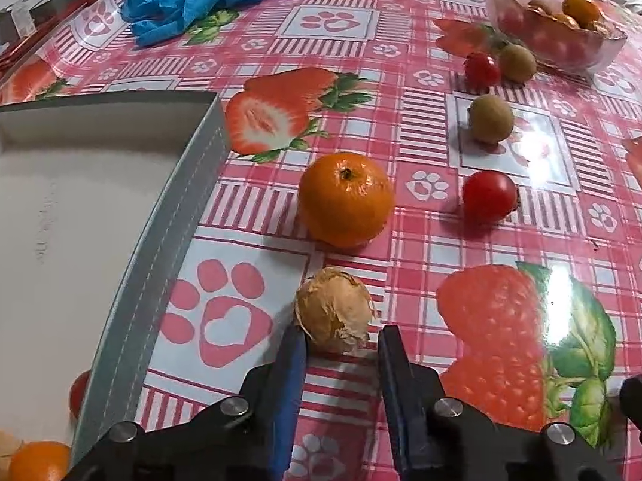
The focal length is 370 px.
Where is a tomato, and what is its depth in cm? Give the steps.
Location: (490, 196)
Opposite edges: (486, 169), (494, 223)
Size in the image = √((494 - 486)² + (223 - 169)²) = 55 px
Physical size ≈ 2.3 cm
Distance = focal length · physical size / size in the image = 370 · 2.3 / 55 = 15.5 cm
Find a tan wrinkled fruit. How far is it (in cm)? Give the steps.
Location: (334, 317)
Opposite edges: (334, 267), (334, 355)
Size in the image = 355 - 267 = 88 px
Physical size ≈ 2.9 cm
Distance = focal length · physical size / size in the image = 370 · 2.9 / 88 = 12.2 cm
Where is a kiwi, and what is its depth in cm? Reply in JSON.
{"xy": [490, 118], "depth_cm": 16.9}
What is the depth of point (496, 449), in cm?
6.2
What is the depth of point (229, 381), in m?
0.122
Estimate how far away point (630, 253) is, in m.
0.147
